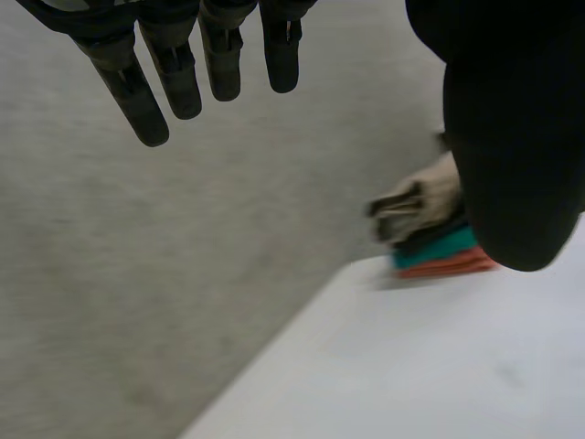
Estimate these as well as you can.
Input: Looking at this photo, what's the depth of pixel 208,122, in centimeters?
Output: Roughly 83.6 cm from the viewpoint.
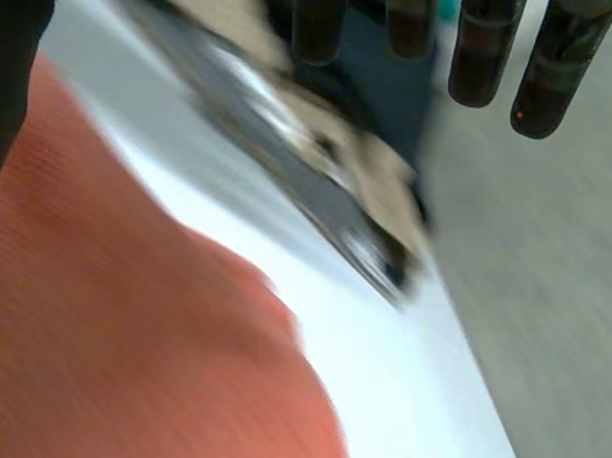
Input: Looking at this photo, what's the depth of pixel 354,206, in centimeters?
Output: Roughly 47.4 cm from the viewpoint.
